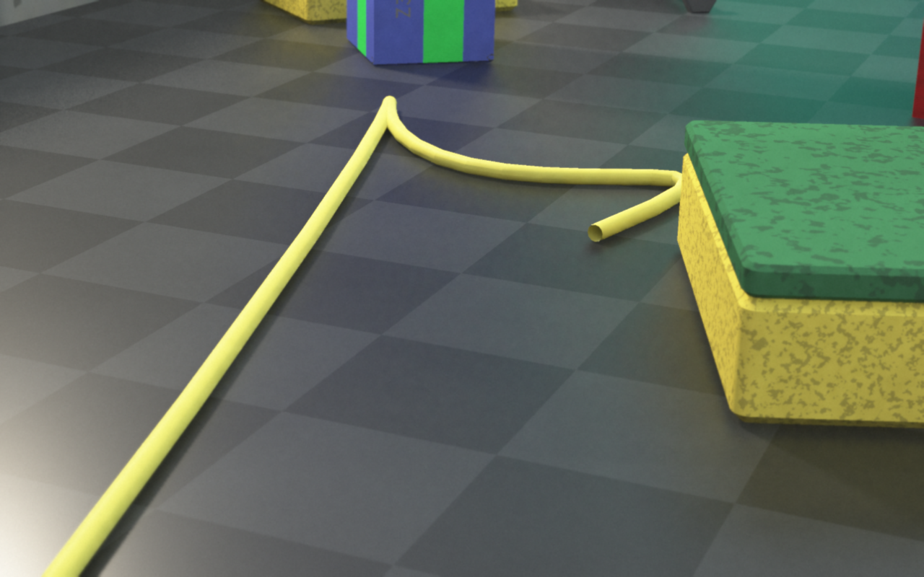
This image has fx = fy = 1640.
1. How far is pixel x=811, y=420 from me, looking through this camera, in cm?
28.0 cm
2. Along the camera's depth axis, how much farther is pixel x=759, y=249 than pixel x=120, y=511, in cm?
3.6 cm
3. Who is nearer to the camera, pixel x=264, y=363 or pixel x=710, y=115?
Pixel x=264, y=363
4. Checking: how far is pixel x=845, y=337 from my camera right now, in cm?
27.4 cm
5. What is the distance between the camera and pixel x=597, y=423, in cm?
28.0 cm
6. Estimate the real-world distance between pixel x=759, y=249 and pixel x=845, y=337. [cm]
2.1 cm
